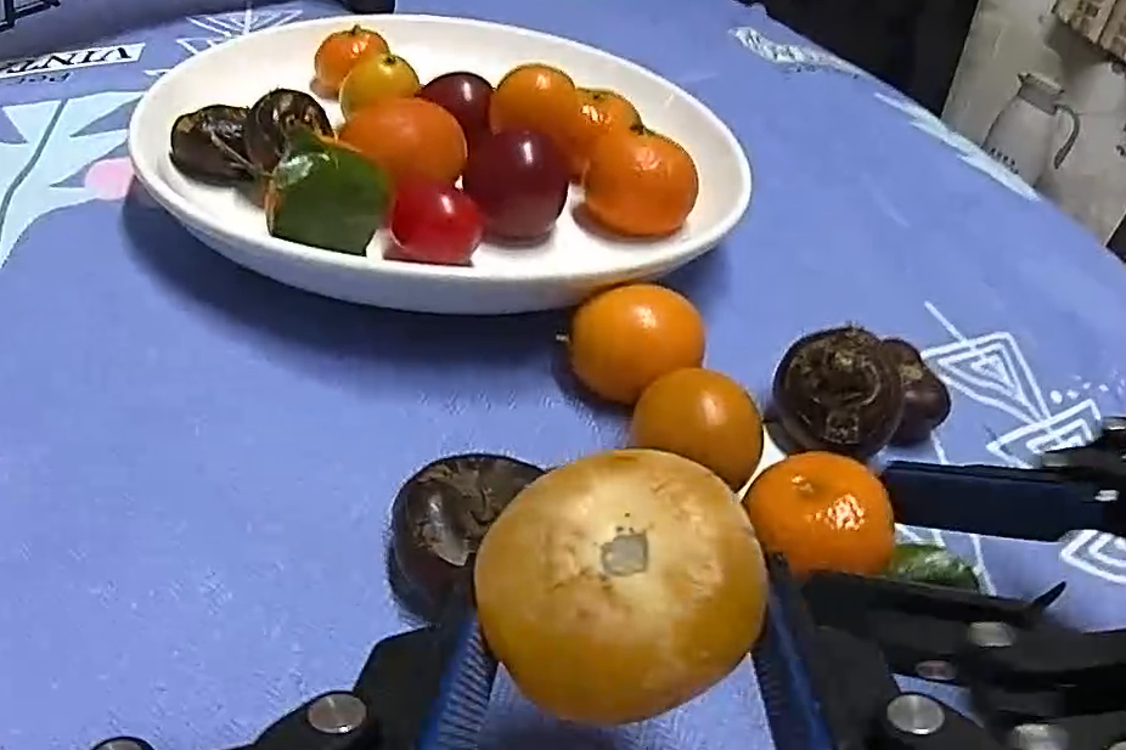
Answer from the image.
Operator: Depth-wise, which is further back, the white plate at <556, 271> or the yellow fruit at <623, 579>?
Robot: The more distant is the white plate.
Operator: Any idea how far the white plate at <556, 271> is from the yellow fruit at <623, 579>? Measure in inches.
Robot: Close to 5.0 in.
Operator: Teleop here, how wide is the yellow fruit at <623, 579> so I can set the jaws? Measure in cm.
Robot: Close to 4.1 cm.
